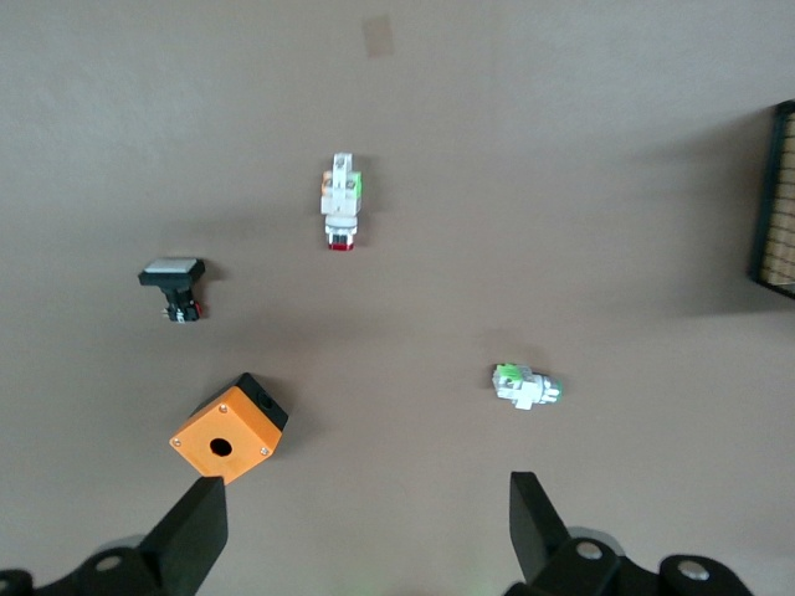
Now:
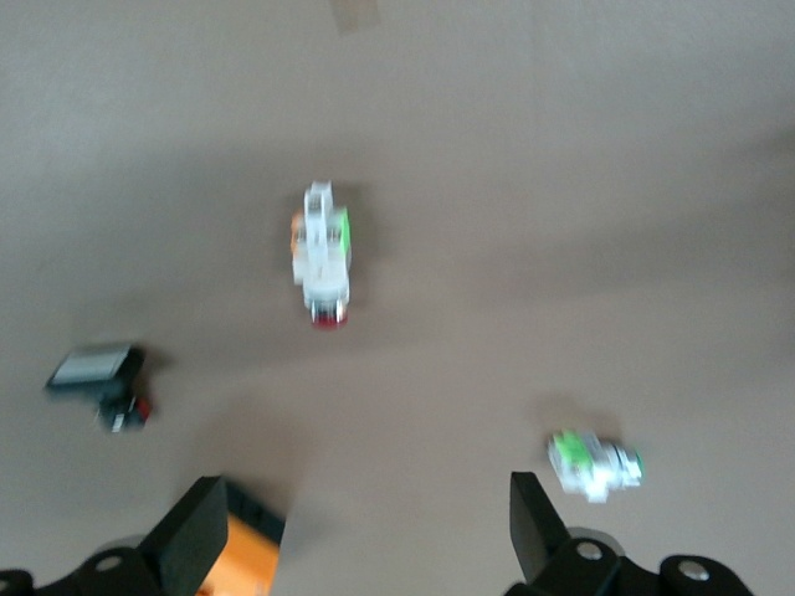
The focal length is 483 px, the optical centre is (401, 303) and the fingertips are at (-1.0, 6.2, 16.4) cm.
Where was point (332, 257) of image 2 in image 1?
[348, 197]
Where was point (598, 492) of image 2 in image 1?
[523, 401]
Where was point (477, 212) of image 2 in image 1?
[449, 184]
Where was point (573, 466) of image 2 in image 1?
[507, 381]
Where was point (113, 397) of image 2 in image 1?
[180, 293]
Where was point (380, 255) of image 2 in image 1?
[380, 207]
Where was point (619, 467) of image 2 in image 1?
[542, 386]
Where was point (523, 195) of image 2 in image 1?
[482, 175]
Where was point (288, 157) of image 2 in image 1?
[325, 134]
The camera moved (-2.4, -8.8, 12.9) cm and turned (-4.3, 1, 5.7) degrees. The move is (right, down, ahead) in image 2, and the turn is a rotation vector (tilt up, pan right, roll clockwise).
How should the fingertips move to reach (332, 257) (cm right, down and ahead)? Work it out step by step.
Match in image 1: (348, 197)
Lens distortion: small
Without the rotation = (348, 197) rotated by (4.3, -1, -5.7) degrees = (326, 164)
Parallax in y = 164 − 257 = -93 px
Pixels from centre = 164 − 303 = -139 px
Depth = (focal length × move down − pixels from centre × move ahead) ÷ parallax = (483 × (-8.8) − (-139) × 12.9) ÷ (-93) = (-4250.4 − (-1793.1)) ÷ (-93) = -2457.3 ÷ (-93) = 26.4 cm
Right of the camera = (x − centre x) × depth ÷ focal length = (332 − 401) × 26.4 ÷ 483 = -3.8 cm
Down from the camera = (y − centre y) × depth ÷ focal length = (257 − 303) × 26.4 ÷ 483 = -2.5 cm
Offset = (right, down, depth) − fingertips = (-3.8, -2.5, 26.4) − (-1.0, 6.2, 16.4) = (-2.8, -8.7, 10.0) cm
Between the fingers? no
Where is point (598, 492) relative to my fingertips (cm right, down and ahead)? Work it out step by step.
Match in image 1: (523, 401)
Lens distortion: small
Without the rotation = (523, 401) rotated by (4.3, -1, -5.7) degrees = (520, 352)
Parallax in y = 352 − 492 = -140 px
Pixels from centre = 352 − 303 = 49 px
Depth = (focal length × move down − pixels from centre × move ahead) ÷ parallax = (483 × (-8.8) − 49 × 12.9) ÷ (-140) = (-4250.4 − 632.1) ÷ (-140) = -4882.5 ÷ (-140) = 34.9 cm
Right of the camera ≈ 14.3 cm
Down from the camera ≈ 13.8 cm
Offset = (right, down, depth) − fingertips = (14.3, 13.8, 34.9) − (-1.0, 6.2, 16.4) = (15.3, 7.6, 18.5) cm
Between the fingers? no
